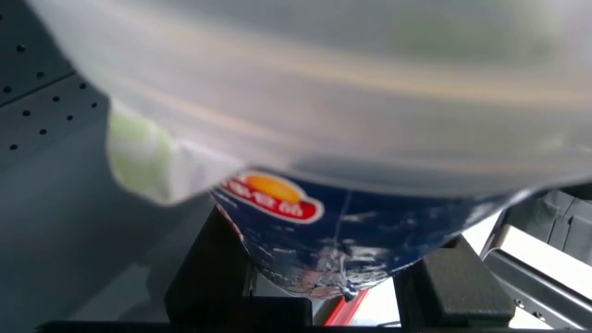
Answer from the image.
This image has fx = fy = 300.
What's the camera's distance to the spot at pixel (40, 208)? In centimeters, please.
Seen from the camera, the spot at pixel (40, 208) lies at a depth of 22.4cm.

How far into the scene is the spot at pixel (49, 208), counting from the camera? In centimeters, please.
The spot at pixel (49, 208) sits 22.6cm from the camera.

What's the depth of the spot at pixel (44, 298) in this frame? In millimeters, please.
In camera coordinates, the spot at pixel (44, 298) has a depth of 199mm.

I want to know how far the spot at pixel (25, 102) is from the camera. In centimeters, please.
The spot at pixel (25, 102) sits 20.5cm from the camera.

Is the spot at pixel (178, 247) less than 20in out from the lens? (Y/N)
Y

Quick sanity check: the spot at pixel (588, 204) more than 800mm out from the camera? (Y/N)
N

